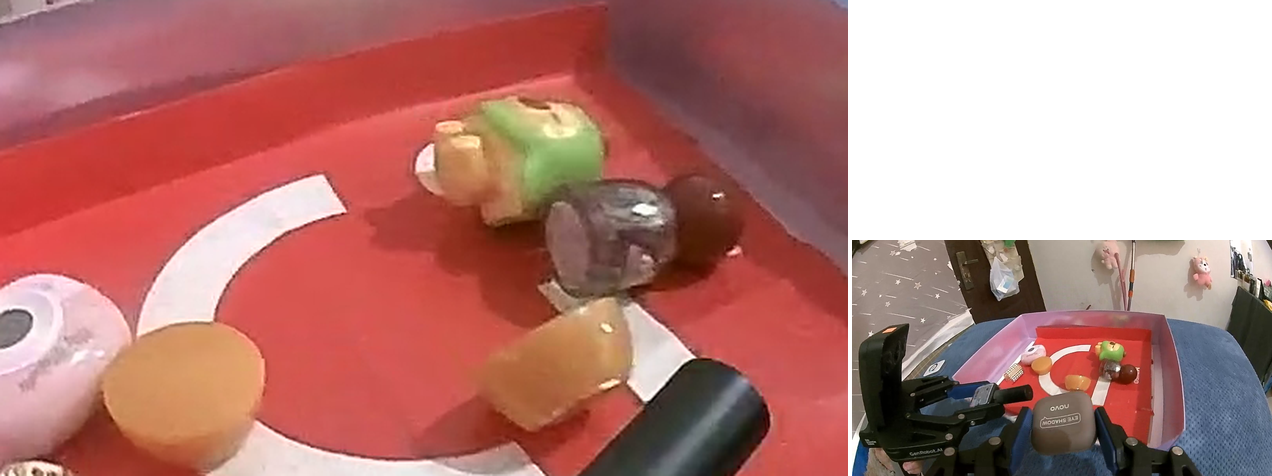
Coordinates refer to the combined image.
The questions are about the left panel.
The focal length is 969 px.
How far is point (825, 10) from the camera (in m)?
0.267
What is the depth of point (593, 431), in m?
0.229
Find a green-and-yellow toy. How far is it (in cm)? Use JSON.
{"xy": [518, 154], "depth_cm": 25.6}
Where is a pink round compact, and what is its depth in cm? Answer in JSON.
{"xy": [24, 365], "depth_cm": 20.3}
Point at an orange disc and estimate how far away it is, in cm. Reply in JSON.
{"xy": [183, 392], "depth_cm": 21.0}
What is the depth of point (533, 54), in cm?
32.8
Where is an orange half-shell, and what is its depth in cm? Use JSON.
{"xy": [557, 365], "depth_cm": 21.1}
